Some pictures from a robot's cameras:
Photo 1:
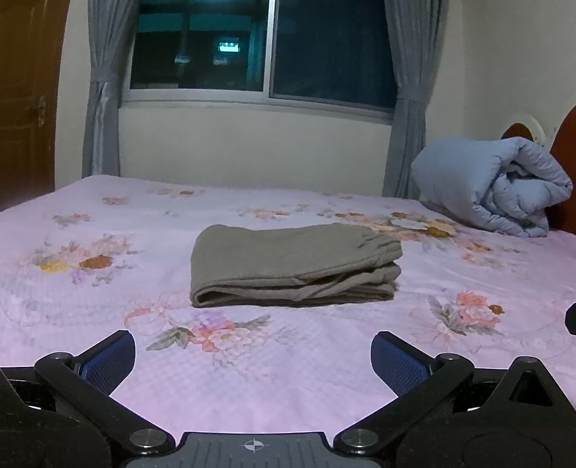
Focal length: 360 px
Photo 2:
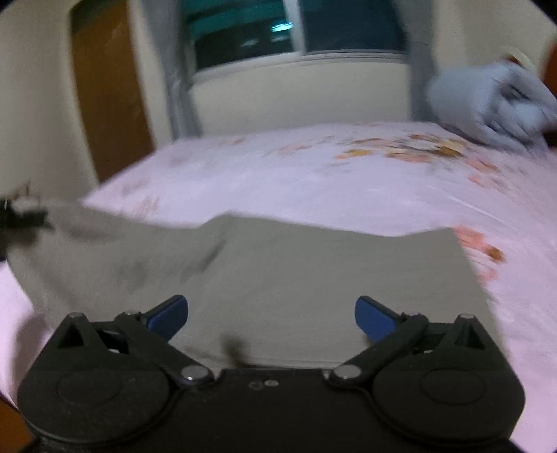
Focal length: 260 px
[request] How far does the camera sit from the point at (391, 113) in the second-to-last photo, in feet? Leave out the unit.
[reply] 6.6
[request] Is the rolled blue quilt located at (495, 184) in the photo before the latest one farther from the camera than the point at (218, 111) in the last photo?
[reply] no
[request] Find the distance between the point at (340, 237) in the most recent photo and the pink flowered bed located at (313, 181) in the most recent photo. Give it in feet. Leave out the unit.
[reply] 0.7
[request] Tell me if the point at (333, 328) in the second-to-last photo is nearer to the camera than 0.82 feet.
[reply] no
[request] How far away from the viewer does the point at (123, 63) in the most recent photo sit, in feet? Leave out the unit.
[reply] 4.8
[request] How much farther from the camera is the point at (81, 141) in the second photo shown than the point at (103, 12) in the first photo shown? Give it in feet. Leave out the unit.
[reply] 1.3
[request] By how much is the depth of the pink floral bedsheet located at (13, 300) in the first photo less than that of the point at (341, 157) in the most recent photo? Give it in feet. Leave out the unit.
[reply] 0.9
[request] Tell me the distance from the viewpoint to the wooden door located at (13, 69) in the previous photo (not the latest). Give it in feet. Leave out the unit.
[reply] 5.1
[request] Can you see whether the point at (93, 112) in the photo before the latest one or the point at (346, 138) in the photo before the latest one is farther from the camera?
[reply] point at (346, 138) in the photo before the latest one
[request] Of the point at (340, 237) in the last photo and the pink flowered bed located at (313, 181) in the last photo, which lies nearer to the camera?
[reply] point at (340, 237) in the last photo
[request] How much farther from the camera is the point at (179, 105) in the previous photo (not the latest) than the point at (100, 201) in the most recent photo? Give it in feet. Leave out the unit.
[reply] 3.8
